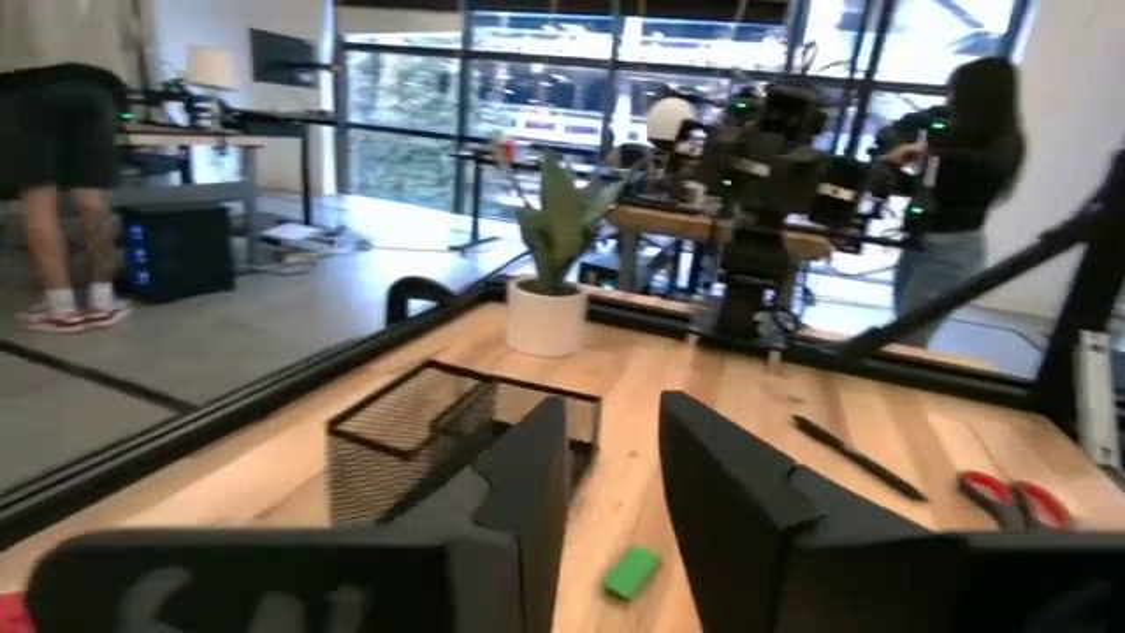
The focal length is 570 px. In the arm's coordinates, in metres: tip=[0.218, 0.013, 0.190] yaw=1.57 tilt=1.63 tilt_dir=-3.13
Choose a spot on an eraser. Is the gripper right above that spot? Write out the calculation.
Eraser: at (626, 579)
Where the gripper would land: below the picture
Error right in the picture ≈ 0.055 m
Error up in the picture ≈ 0.187 m
Picture right, in the arm's axes = (cos(yaw), sin(yaw)) = (cos(1.57), sin(1.57)) = (0.001, 1.000)
Picture up, in the arm's axes = (-sin(yaw), cos(yaw)) = (-1.000, 0.001)
Move = error right × picture right + error up × picture up = 0.055 × (0.001, 1.000) + 0.187 × (-1.000, 0.001) = (-0.187, 0.055) m
New position = tip + move = (0.218, 0.013) + (-0.187, 0.055) = (0.031, 0.068) m
Distance to move = √((-0.187)² + 0.055²) = 0.195 m
Lined up (within 0.02 m)? 0.195 ≥ 0.02, so no
